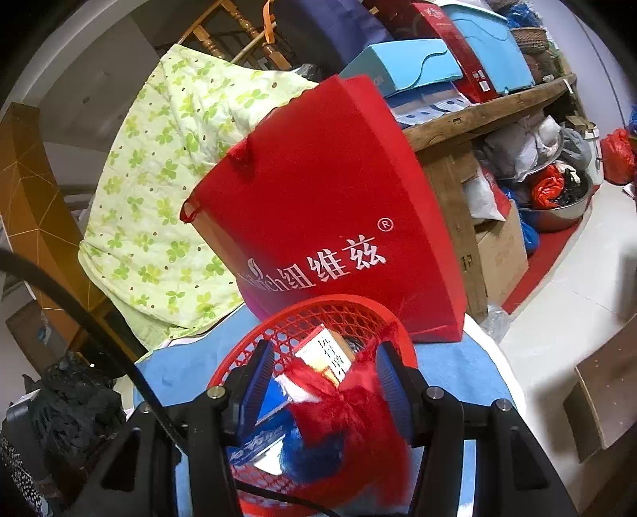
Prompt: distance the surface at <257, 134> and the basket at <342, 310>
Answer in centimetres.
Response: 19.8 cm

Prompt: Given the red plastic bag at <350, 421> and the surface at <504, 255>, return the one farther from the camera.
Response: The surface at <504, 255>

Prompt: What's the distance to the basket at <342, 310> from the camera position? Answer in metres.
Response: 0.268 m

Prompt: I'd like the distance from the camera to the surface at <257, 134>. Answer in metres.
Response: 0.172 m

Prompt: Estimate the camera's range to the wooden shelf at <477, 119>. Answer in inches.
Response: 13.9 in

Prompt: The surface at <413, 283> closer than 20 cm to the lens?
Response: No

